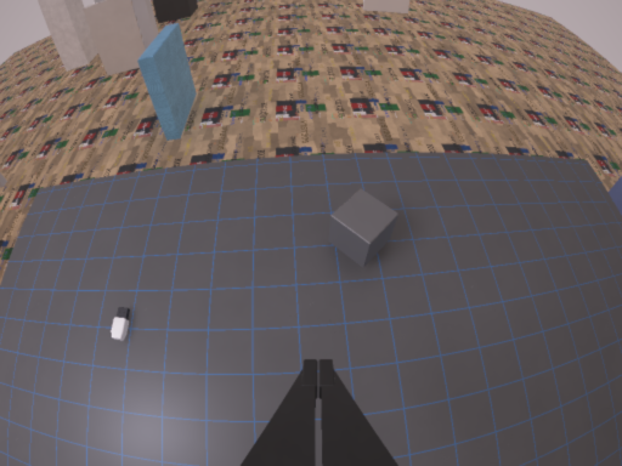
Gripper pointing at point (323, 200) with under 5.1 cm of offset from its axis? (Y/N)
N.

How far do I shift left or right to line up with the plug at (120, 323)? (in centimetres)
18.6 cm left.

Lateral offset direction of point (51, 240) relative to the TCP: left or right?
Left.

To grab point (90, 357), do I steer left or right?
Left.

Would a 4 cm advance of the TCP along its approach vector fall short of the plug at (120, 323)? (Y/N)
Y.

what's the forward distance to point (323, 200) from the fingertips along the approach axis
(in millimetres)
203 mm.

